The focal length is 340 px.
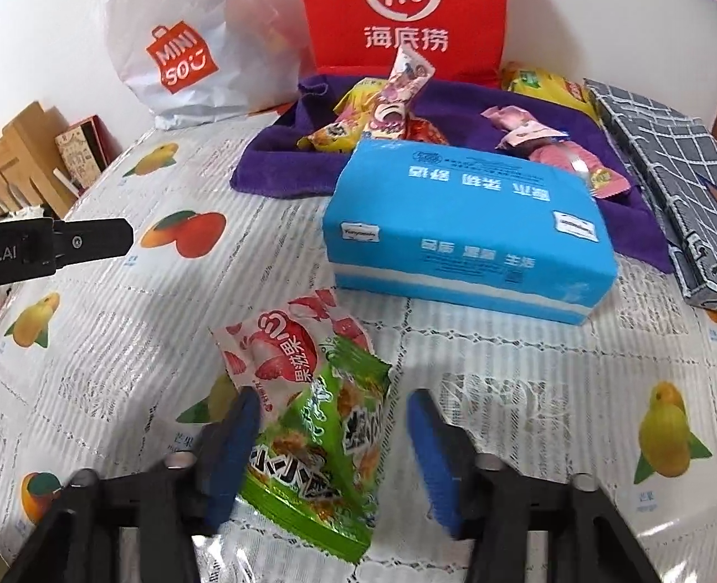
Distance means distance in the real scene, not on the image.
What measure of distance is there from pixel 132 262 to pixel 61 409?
0.434 feet

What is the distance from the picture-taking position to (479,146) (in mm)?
295

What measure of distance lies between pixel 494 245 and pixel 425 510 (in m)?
0.12

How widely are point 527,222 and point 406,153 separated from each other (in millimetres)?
78

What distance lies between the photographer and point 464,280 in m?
0.17

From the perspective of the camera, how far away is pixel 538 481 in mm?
70

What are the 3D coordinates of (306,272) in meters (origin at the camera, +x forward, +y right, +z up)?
(0.214, -0.033, 0.012)

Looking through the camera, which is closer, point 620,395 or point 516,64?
point 620,395

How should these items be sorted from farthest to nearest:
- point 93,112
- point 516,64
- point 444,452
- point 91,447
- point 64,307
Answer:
1. point 93,112
2. point 516,64
3. point 64,307
4. point 91,447
5. point 444,452

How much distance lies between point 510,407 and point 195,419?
0.523ft

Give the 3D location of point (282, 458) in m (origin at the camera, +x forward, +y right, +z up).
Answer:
(0.109, -0.026, -0.059)

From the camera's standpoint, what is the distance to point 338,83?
0.36 meters

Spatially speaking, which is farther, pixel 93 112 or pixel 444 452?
pixel 93 112

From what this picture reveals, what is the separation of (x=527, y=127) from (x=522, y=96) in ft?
0.43

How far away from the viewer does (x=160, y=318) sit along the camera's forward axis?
0.648ft

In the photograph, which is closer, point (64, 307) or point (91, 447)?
point (91, 447)

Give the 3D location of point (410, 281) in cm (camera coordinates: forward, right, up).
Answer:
(18.2, 2.8, 0.5)

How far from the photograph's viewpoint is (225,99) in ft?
1.19

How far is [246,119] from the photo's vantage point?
372 millimetres

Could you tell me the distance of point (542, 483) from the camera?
69 millimetres

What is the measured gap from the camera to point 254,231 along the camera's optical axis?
0.24 m

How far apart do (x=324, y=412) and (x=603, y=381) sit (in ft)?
0.52

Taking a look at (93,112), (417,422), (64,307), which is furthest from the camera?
(93,112)
